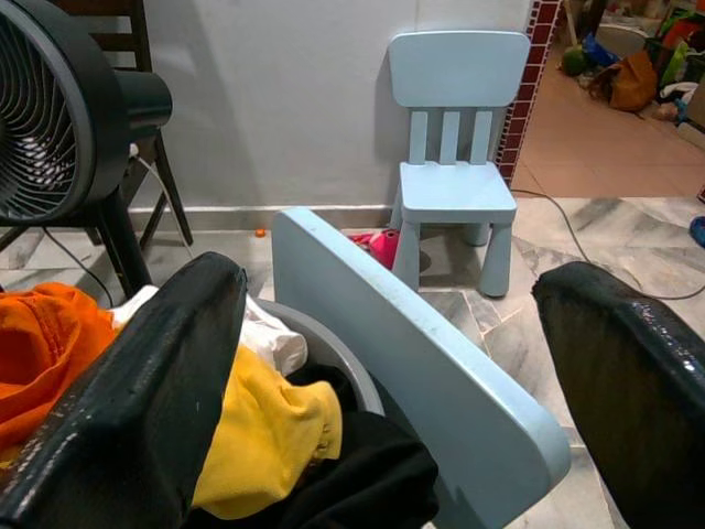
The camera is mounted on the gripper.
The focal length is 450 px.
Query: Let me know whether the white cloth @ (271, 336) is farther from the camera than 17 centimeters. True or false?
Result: True.
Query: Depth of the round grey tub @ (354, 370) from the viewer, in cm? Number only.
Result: 40.5
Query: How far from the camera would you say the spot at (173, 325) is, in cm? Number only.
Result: 6.9
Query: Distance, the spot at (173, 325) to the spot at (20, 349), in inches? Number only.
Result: 9.0
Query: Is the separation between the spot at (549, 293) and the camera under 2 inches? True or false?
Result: False.
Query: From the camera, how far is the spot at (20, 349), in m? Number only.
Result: 0.239
